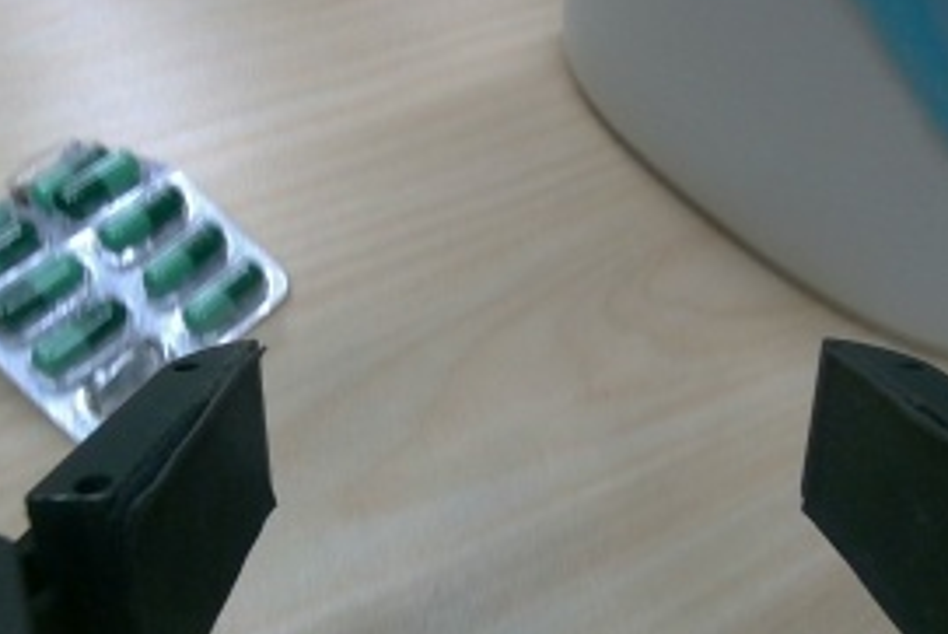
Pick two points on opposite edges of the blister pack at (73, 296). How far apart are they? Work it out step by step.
Real size ≈ 5.8 cm
Endpoints: (4, 372), (184, 177)
Size in the image = √((184 - 4)² + (372 - 177)²) = 265 px
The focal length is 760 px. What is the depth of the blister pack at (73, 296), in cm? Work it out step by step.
Depth = focal length · real size / size in the image = 760 · 5.8 / 265 = 16.6 cm
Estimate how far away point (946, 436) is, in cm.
7.3
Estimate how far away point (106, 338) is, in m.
0.158
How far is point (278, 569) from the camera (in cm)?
14.1
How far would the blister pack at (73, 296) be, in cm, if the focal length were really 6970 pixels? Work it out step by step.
Depth = focal length · real size / size in the image = 6970 · 5.8 / 265 = 152.6 cm
